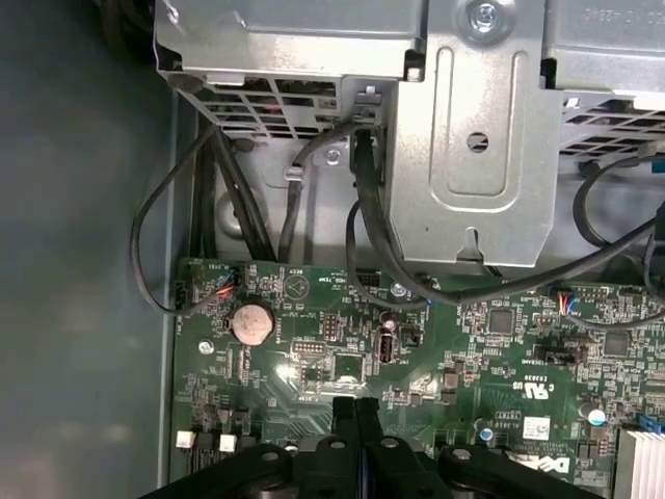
Between the spot at pixel (x=479, y=235) and the metal drive cage near (x=468, y=126), how far is it? Answer: around 3.2 centimetres
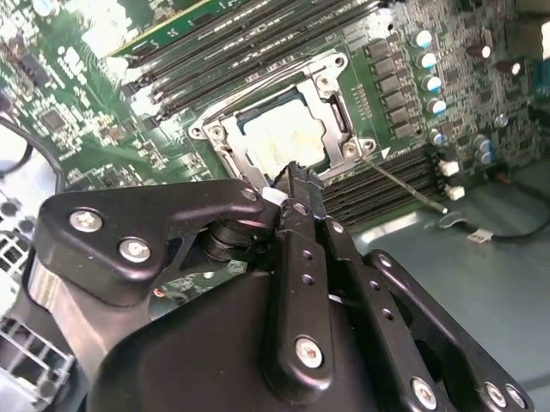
Between the thin metal rod near (x=403, y=182) and the spot at pixel (x=326, y=131), how far is it? Answer: around 6.8 centimetres
